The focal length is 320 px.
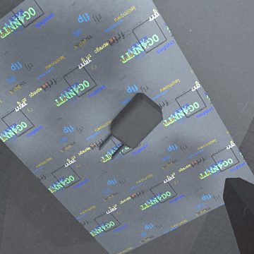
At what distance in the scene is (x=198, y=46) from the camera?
252 millimetres

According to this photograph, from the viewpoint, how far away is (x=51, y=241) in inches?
13.36

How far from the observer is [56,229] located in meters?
0.333

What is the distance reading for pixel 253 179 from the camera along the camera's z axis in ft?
0.906

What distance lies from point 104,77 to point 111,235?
0.156 meters

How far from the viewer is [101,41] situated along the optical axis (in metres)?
0.226

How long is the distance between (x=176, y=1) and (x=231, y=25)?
4.7cm

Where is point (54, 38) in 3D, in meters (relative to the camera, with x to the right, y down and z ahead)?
(-0.051, -0.063, 0.225)

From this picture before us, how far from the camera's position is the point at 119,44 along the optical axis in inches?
8.91

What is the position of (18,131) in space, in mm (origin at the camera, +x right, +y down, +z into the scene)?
(-87, 4, 256)

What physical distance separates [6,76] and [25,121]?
3.8cm

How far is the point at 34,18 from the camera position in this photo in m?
0.219

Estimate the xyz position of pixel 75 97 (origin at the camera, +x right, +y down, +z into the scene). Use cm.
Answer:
(-3.9, -2.2, 24.4)

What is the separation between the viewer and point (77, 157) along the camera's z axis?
0.874ft

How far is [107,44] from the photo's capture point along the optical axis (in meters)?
0.226
